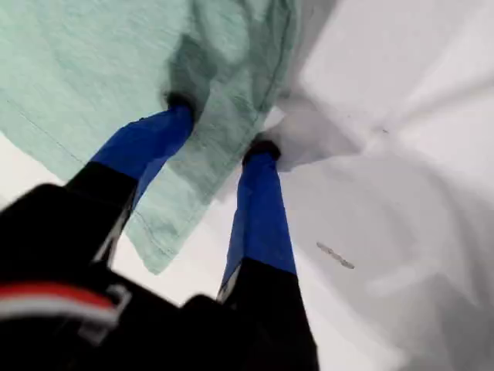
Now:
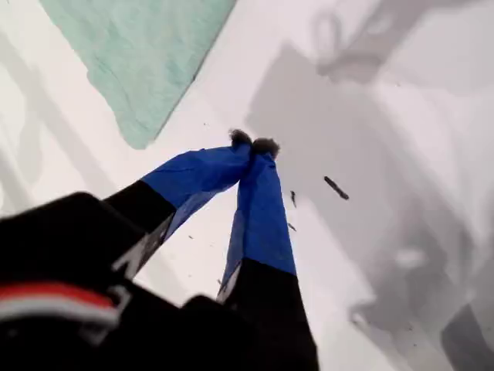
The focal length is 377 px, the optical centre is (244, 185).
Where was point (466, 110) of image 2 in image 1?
[438, 147]
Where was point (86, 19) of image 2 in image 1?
out of view
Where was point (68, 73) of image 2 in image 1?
out of view
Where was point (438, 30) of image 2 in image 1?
[381, 66]
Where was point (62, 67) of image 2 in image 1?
out of view
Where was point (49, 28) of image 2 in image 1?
out of view
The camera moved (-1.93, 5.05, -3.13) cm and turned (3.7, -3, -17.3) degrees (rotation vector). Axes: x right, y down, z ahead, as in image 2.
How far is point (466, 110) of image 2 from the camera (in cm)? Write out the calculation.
In image 1: (438, 147)
Lens distortion: small
Corrected for the turn = (438, 147) rotated by (-3.7, 3, 17.3) degrees = (462, 234)
Shift in y = 234 - 110 = 124 px
Pixels from centre = 234 - 185 = 49 px
Depth = (focal length * move down - pixels from centre * move ahead) / shift = (377 * 5.05 - 49 * (-3.13)) / 124 = (1903.85 - (-153.37)) / 124 = 2057.22 / 124 = 16.6 cm
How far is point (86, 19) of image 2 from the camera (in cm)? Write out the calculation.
In image 1: out of view, so can't triangulate
Depth by eye: about 30.1 cm
